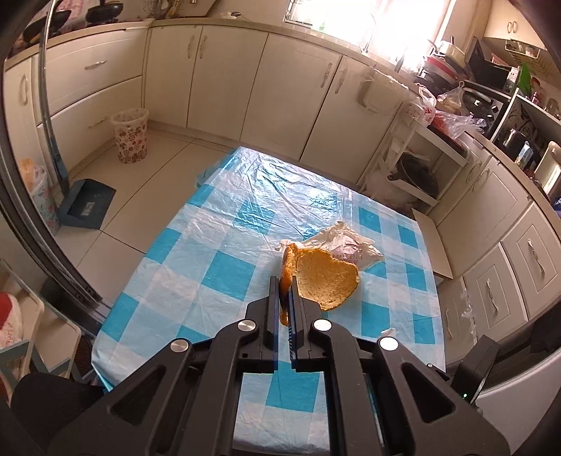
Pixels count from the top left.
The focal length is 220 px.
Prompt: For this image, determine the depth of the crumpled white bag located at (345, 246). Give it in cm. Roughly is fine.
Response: 29 cm

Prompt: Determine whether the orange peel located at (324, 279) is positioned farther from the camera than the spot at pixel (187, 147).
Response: No

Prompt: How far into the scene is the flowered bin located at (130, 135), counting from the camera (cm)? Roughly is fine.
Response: 81 cm

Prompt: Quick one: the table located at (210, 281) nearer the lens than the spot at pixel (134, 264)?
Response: Yes

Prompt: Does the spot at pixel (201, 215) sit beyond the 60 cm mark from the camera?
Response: No

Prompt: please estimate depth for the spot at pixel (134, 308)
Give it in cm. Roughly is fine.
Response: 19 cm

